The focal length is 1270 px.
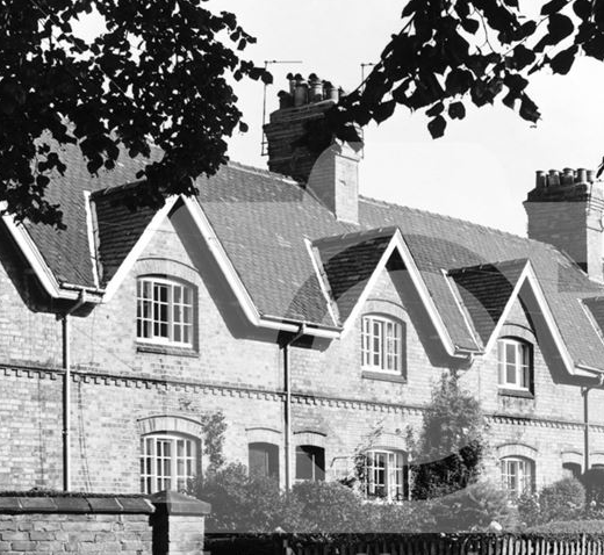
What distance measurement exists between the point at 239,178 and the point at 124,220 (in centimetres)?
535

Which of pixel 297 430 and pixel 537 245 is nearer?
pixel 297 430

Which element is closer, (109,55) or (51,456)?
(109,55)

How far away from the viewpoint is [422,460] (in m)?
29.5

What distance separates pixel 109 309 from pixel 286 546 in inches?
373

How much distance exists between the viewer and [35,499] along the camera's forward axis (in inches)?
590

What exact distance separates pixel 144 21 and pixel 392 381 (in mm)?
18598

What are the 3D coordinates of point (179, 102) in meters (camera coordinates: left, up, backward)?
(1.13, 1.62, -12.13)

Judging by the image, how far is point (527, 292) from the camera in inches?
1290

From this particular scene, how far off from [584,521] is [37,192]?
682 inches

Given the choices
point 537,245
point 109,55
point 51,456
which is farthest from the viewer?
point 537,245

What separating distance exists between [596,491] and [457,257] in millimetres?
7608

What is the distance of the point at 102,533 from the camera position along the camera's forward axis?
15184 millimetres

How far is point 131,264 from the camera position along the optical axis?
24.9 m

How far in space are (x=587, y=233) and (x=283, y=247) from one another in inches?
575

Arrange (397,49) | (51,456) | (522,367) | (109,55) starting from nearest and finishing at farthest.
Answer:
(397,49) → (109,55) → (51,456) → (522,367)

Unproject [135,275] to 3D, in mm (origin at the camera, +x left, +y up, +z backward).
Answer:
(3257, 18, -25312)

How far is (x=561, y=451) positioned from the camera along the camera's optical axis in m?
33.8

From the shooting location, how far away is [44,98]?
38.1ft

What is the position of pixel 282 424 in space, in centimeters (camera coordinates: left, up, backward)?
(42, -317, -2726)

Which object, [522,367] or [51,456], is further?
[522,367]

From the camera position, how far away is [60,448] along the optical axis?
23636 millimetres

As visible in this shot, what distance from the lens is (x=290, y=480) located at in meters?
27.0
